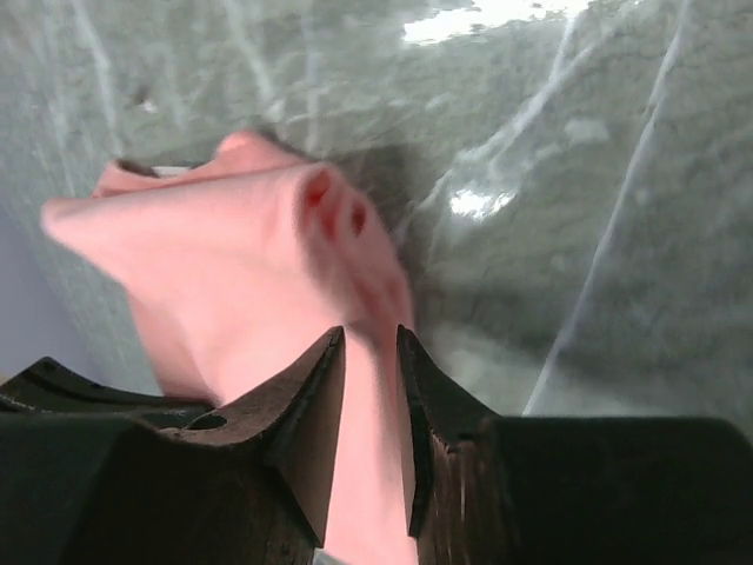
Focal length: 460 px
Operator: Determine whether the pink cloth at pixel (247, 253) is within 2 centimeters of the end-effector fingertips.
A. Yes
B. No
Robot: B
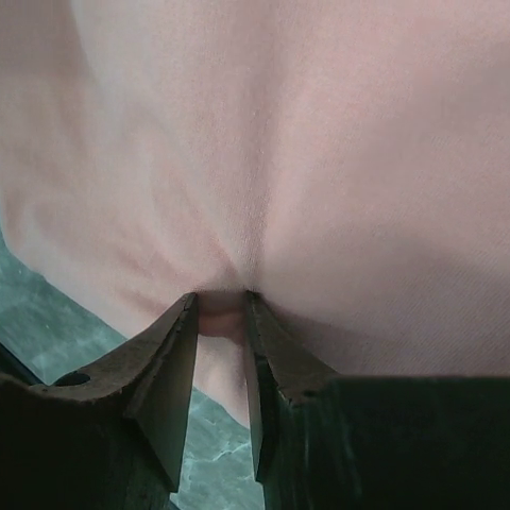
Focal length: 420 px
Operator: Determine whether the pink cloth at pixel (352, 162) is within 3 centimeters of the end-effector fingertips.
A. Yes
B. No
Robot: B
